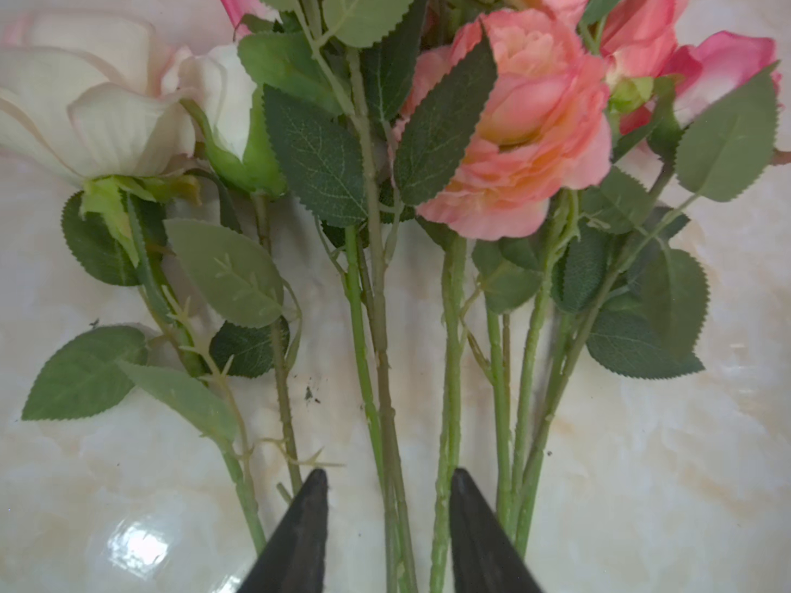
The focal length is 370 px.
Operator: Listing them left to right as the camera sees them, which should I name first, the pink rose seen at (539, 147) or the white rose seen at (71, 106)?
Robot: the white rose
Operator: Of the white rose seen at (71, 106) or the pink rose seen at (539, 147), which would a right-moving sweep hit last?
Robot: the pink rose
